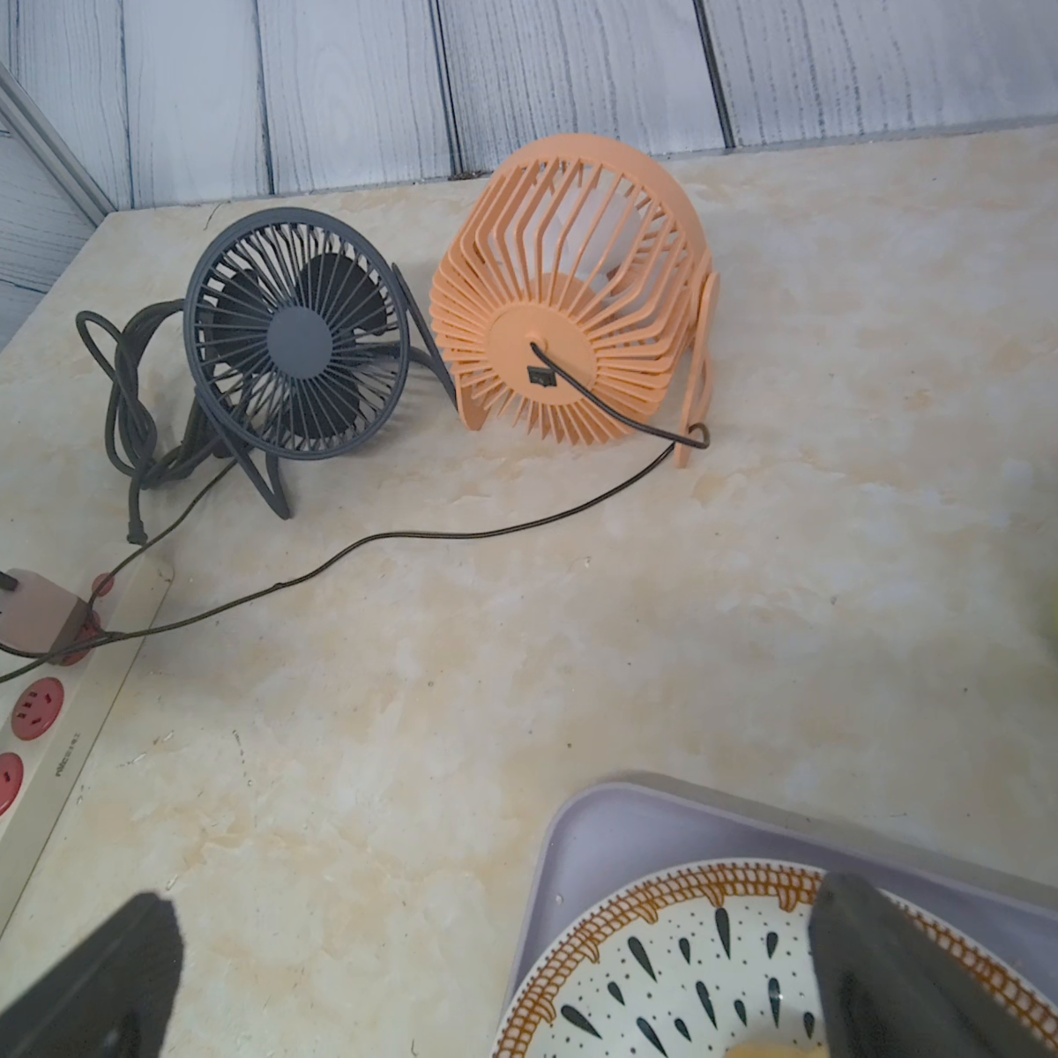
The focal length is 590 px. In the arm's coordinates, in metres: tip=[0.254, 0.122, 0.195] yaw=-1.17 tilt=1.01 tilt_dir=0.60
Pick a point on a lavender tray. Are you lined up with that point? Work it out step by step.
Lavender tray: pixel (626, 824)
Where the gripper would land, going straight down: (595, 922)
Offset right in the picture ≈ 0.014 m
Offset up in the picture ≈ 0.034 m
Picture right, in the arm's axes = (cos(yaw), sin(yaw)) = (cos(-1.17), sin(-1.17)) = (0.390, -0.921)
Picture up, in the arm's axes = (-sin(yaw), cos(yaw)) = (0.921, 0.390)
Move = offset right × picture right + offset up × picture up = 0.014 × (0.390, -0.921) + 0.034 × (0.921, 0.390) = (0.037, 0.000) m
Goal = tip + move = (0.254, 0.122) + (0.037, 0.000) = (0.291, 0.122) m
Distance to move = √(0.037² + 0.000²) = 0.037 m
Lined up (within 0.02 m)? 0.037 ≥ 0.02, so no
